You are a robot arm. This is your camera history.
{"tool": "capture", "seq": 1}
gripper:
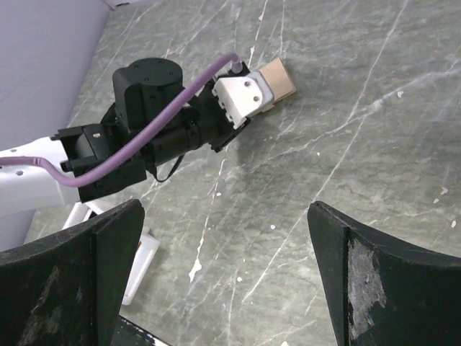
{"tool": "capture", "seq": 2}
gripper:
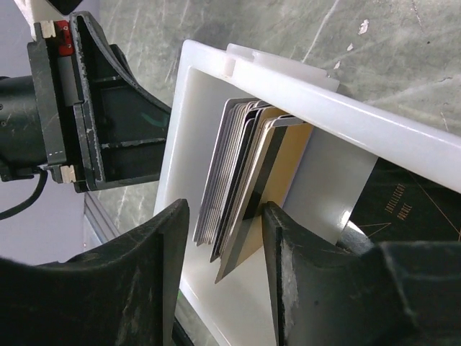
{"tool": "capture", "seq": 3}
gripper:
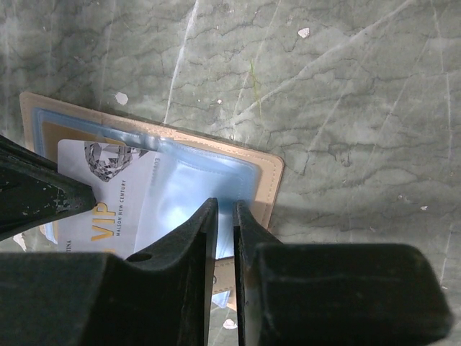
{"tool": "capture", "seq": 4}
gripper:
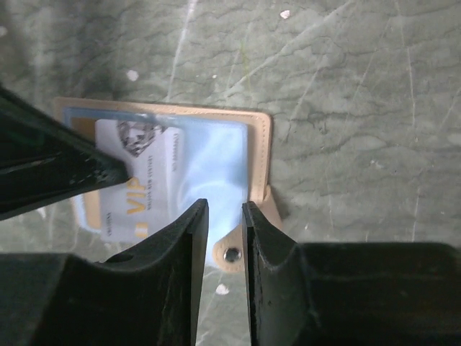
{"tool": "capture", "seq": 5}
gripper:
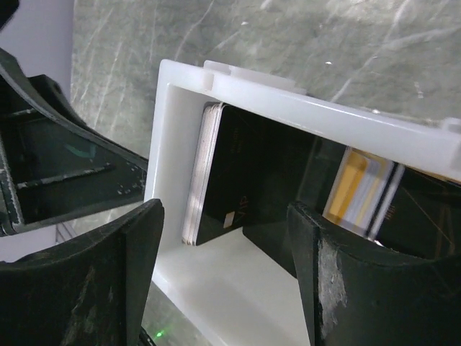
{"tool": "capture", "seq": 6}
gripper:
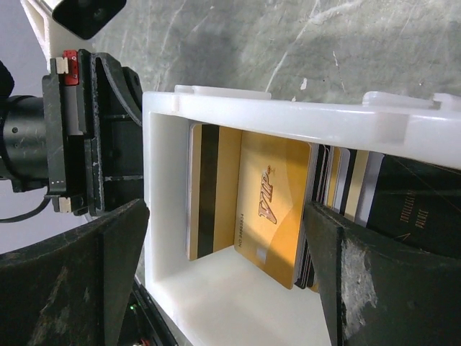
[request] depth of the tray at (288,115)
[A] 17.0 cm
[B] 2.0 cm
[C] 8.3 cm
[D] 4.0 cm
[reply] C
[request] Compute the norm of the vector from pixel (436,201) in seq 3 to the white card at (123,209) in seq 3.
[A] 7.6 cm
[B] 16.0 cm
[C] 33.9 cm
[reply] B
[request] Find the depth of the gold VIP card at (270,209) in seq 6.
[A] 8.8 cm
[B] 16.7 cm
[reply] B
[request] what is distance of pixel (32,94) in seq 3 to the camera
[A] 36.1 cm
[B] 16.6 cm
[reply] B
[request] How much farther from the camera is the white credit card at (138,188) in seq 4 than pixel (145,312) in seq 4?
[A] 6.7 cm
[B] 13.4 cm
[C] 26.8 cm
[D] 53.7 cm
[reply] B
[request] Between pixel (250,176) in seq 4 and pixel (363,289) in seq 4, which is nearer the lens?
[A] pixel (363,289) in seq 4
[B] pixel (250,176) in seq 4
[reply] A
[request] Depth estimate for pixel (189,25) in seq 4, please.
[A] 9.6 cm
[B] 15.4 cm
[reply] B
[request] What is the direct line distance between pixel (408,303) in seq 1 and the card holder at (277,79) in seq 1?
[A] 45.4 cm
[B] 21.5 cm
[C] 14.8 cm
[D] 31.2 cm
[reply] A
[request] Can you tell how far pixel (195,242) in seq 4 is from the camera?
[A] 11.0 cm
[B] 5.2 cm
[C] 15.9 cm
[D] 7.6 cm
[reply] A
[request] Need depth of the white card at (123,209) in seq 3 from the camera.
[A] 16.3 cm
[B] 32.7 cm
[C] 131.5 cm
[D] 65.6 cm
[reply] A
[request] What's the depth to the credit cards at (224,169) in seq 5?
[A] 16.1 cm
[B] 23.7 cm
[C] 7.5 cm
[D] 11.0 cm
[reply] A
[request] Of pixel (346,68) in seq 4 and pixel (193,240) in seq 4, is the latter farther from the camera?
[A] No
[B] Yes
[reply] A
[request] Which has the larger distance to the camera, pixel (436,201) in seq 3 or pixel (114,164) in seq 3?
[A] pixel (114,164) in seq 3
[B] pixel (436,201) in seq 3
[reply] A
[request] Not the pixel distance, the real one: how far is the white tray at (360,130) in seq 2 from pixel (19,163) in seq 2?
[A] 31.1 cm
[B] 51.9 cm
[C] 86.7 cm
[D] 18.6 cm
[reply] D
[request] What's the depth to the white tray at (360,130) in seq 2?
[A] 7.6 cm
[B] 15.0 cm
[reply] A
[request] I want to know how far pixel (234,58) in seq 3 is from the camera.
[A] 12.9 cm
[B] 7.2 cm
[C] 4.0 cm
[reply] A
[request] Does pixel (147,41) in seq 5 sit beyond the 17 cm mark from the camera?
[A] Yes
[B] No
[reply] A
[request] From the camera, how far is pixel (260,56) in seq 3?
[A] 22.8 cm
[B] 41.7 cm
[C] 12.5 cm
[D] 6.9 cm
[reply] C
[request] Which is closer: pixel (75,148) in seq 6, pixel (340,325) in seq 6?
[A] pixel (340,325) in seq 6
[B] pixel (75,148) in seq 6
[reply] A
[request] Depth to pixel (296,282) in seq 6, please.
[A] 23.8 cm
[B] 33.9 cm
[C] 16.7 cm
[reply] C
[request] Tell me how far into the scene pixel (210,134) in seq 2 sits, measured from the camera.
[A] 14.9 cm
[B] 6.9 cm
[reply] A
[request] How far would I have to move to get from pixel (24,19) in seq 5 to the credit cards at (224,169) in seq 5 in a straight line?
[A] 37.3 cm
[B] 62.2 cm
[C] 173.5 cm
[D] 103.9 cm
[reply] A
